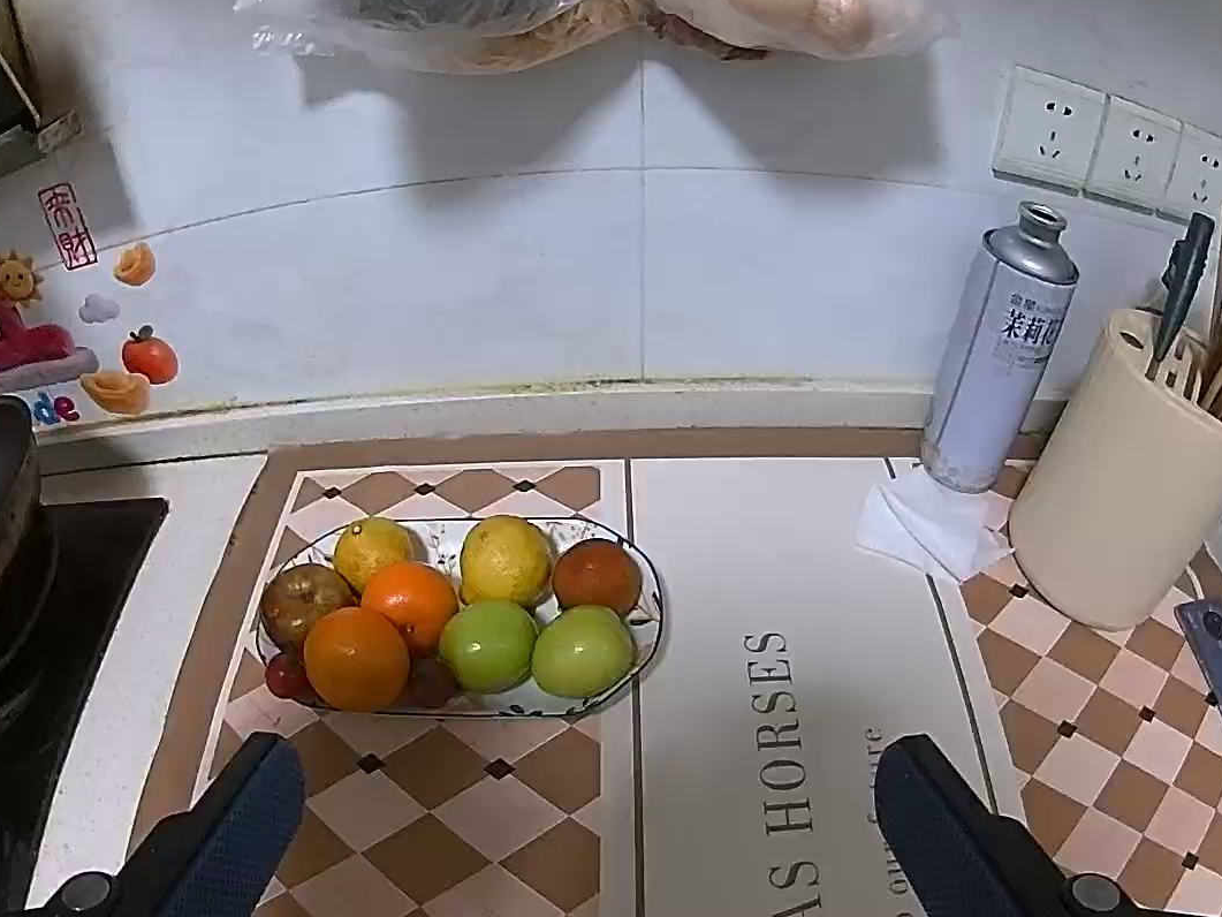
- If the photo were rotated 90 degrees clockwise, which would be further right: the green apple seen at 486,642 or the small red fruit seen at 146,356?
- The small red fruit
- If this image had been mistakenly mirrored left-to-right, on which side of the small red fruit seen at 146,356 would the green apple appear, right or left?
- Left
- If this photo were mirrored top-to-bottom, would the green apple appear on the right or left of the small red fruit seen at 146,356?
- Right
